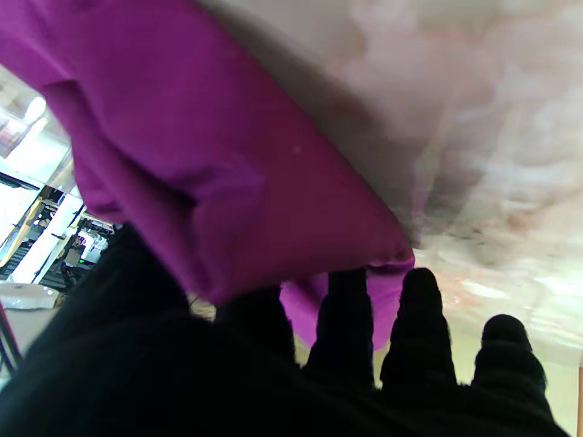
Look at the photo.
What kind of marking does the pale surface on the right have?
It has blurry, cloudy patches of pinkish brown and cream.
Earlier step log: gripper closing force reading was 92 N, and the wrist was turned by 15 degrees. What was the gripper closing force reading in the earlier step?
92 N
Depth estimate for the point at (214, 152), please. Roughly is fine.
8 centimeters
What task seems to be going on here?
Handling a piece of fabric
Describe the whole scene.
A piece of purple fabric is seen close up, with dark gripper fingers along the bottom of the view. A pale, mottled surface fills the right side, and a bright, cluttered room shows at the left edge.
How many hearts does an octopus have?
Three hearts
